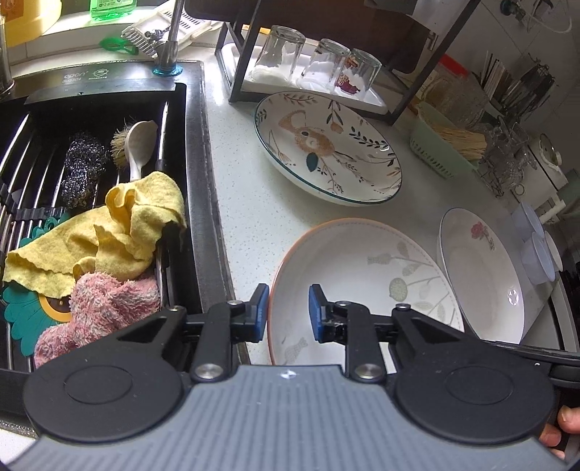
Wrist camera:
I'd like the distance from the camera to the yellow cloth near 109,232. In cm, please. 20.7 cm.
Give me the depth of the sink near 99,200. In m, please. 0.272 m.
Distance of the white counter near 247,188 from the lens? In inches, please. 9.9 in.
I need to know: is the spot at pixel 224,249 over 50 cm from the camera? No.
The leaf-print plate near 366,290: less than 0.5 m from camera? Yes.
